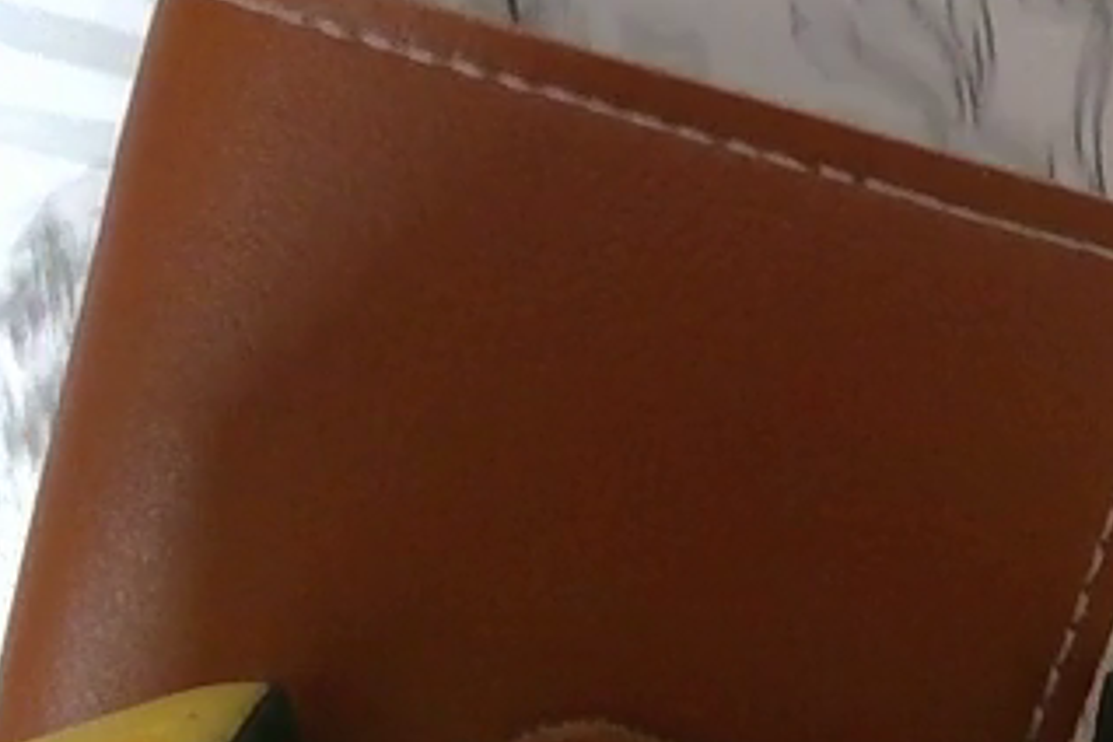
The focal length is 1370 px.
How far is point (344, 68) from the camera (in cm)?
8.5
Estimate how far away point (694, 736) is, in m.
0.09
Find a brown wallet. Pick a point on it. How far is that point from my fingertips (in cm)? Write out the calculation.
Where the fingertips would meet: at (703, 740), depth ≈ 9.3 cm
Brown wallet: at (663, 456), depth ≈ 8.7 cm
Ahead = object depth - fingertip depth = 8.7 - 9.3 = -0.6 cm
Right of the fingertips ≈ -0.3 cm
Down from the fingertips ≈ -2.0 cm
Total distance = √(ahead² + right² + down²) = √((-0.6)² + (-0.3)² + (-2.0)²) = 2.1 cm
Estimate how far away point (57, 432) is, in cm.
9.2
